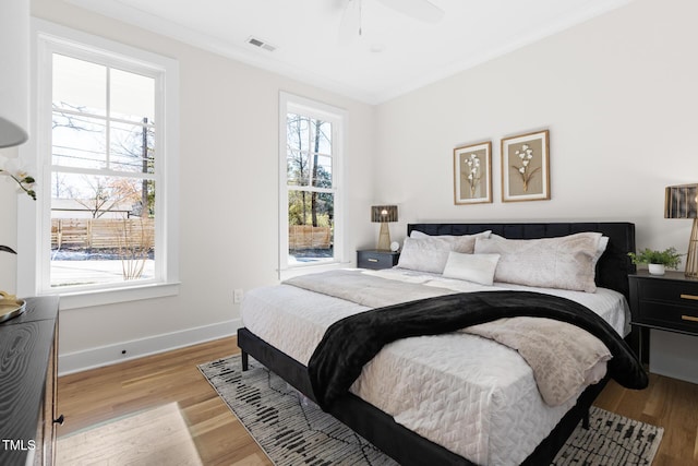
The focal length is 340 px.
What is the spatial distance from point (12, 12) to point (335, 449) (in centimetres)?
192

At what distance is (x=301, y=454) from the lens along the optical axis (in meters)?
1.68

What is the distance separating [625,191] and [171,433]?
356 centimetres

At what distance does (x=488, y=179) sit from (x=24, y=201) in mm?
3897

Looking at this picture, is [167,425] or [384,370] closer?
[384,370]

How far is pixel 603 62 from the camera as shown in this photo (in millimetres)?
2816

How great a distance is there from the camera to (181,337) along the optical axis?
3.12m

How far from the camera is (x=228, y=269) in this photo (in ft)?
11.3

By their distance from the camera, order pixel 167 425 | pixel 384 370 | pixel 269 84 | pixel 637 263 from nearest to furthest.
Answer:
pixel 384 370, pixel 167 425, pixel 637 263, pixel 269 84

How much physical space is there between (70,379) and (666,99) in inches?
190

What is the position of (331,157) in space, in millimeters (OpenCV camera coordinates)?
(-235, -984, 4492)

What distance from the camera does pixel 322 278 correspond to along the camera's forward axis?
2623 millimetres

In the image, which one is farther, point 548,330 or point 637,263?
point 637,263

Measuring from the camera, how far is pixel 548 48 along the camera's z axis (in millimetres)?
3131

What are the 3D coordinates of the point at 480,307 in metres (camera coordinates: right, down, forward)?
(0.64, 0.36, 1.66)

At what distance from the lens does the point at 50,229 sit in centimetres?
260

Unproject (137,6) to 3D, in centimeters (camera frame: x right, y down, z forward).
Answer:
(-170, -183, 277)

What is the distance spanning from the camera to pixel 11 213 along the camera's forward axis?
7.79 ft

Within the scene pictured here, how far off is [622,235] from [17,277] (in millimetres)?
4395

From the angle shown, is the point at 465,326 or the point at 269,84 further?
the point at 269,84

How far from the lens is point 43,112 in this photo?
8.27ft

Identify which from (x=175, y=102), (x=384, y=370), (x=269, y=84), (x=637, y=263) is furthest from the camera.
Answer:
(x=269, y=84)

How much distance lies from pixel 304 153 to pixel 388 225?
145 centimetres
